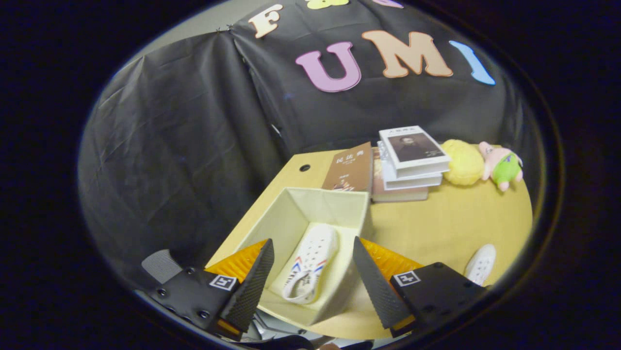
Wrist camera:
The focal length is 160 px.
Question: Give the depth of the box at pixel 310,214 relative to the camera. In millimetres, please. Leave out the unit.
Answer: 405

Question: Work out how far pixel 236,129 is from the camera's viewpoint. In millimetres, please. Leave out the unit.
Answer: 776

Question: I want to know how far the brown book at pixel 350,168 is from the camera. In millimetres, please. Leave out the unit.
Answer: 512

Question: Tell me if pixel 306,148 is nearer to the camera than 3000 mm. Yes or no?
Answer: yes

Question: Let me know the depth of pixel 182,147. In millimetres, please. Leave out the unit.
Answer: 536

